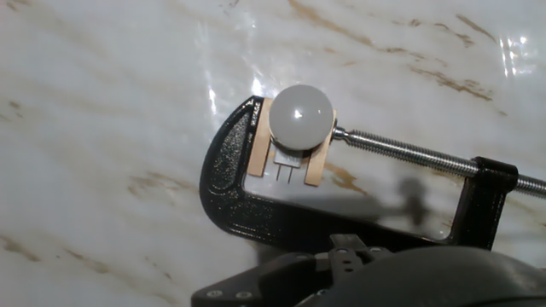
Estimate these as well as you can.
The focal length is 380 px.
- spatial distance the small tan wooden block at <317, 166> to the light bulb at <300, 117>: 4.1 in
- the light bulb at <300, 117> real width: 1.8 in
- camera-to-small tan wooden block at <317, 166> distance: 14.7 in
